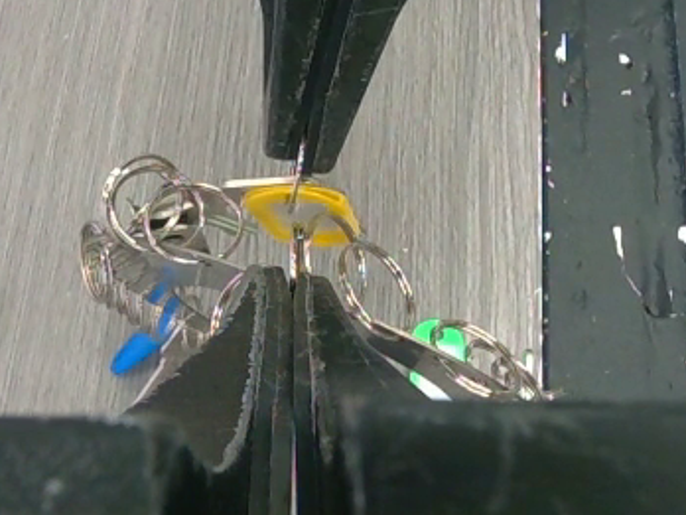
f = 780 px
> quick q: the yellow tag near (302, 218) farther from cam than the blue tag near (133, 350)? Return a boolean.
false
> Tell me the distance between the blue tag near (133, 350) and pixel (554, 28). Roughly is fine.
24 centimetres
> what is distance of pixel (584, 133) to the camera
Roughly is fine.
35 centimetres
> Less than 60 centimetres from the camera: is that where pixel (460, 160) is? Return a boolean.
true
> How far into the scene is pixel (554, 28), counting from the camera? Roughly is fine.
36 centimetres
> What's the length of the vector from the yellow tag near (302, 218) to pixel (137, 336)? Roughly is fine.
19 centimetres
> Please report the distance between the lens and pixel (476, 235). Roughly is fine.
33 centimetres
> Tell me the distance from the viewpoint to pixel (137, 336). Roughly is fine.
32 centimetres
